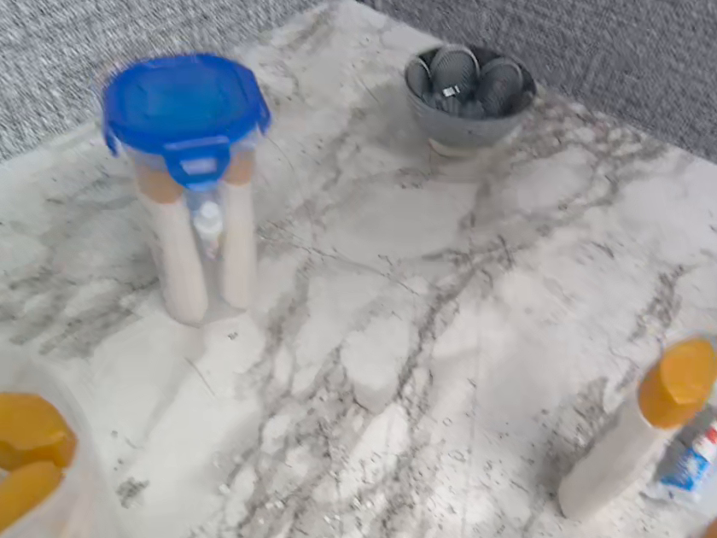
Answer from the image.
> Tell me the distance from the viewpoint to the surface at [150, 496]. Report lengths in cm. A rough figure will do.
Around 30 cm.
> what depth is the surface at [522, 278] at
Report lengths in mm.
Roughly 450 mm from the viewpoint.
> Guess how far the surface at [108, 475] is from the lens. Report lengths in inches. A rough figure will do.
It's about 12 in away.
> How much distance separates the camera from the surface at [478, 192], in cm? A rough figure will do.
It's roughly 51 cm from the lens.
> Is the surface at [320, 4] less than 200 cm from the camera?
Yes.
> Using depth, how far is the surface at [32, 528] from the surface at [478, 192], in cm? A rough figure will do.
The distance is about 43 cm.
